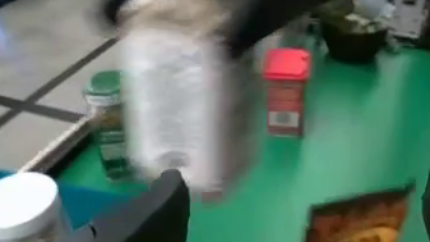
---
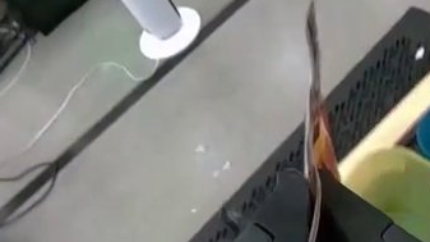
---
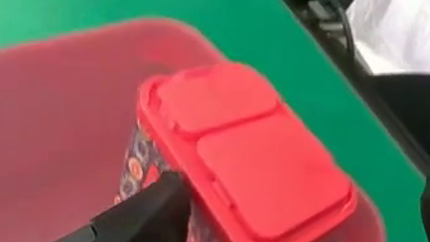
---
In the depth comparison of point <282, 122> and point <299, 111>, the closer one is point <282, 122>.
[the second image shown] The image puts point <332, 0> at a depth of 1590 millimeters.
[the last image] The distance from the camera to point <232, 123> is 118 millimeters.
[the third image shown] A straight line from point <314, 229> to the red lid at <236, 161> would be 27 millimeters long.
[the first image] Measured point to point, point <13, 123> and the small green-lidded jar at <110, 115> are 1879 millimeters apart.
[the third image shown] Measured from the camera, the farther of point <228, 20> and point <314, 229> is point <228, 20>.
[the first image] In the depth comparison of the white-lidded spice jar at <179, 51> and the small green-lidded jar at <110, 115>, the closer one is the white-lidded spice jar.
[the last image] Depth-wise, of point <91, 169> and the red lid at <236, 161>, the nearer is the red lid at <236, 161>.
